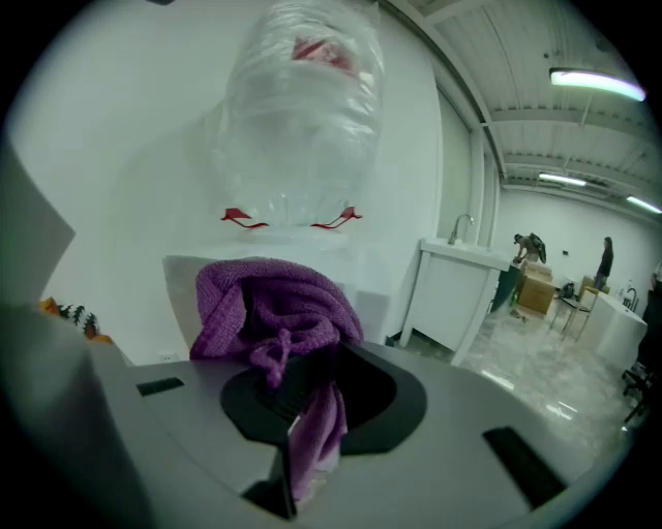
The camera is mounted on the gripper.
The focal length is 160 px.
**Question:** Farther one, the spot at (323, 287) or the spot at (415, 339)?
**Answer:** spot at (415, 339)

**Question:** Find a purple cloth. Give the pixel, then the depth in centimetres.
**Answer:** (271, 304), 9cm

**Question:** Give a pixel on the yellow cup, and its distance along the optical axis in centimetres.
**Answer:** No yellow cup in view.

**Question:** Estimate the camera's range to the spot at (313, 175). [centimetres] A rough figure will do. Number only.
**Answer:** 17

